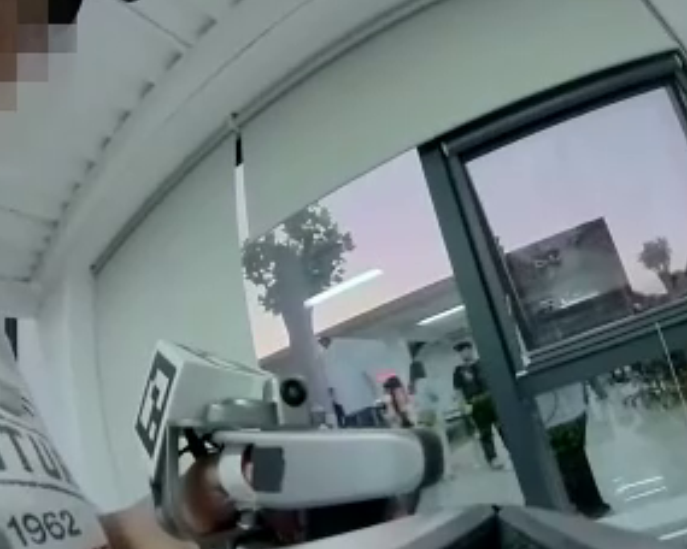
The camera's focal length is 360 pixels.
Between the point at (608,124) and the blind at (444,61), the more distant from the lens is the blind at (444,61).
